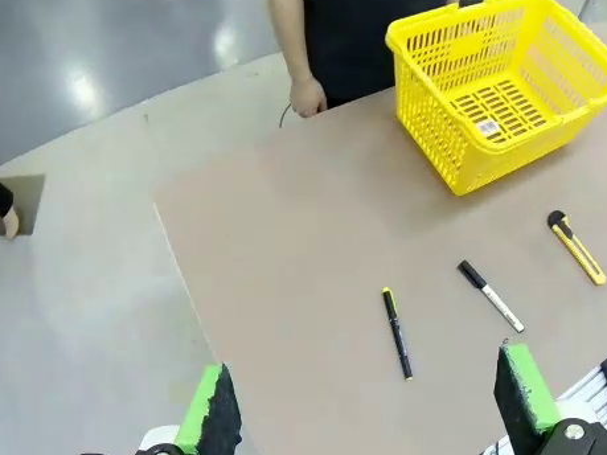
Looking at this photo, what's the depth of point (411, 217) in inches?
roughly 28.5 inches
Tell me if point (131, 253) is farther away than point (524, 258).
yes
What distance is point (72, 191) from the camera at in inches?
roughly 69.9 inches
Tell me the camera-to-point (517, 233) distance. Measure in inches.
roughly 27.8 inches
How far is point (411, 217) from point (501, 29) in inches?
roughly 14.9 inches
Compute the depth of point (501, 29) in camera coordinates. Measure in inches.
roughly 29.1 inches
